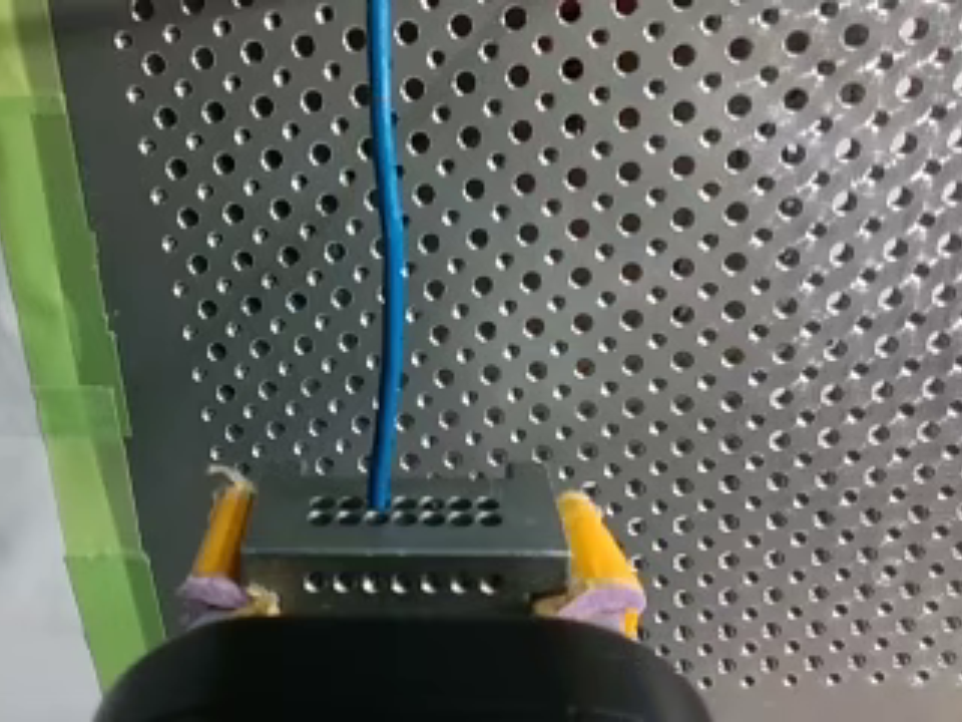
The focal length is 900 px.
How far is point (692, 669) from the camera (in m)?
0.443
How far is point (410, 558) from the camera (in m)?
0.112
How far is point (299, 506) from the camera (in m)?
0.120
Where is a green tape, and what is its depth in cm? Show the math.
Pixel: (82, 425)
Endpoints: (24, 344), (107, 327)
Size in the image = √((107 − 24)² + (344 − 327)²) = 85 px
Real size ≈ 4.0 cm
Depth = focal length × real size ÷ size in the image = 900 × 4.0 ÷ 85 = 42.4 cm
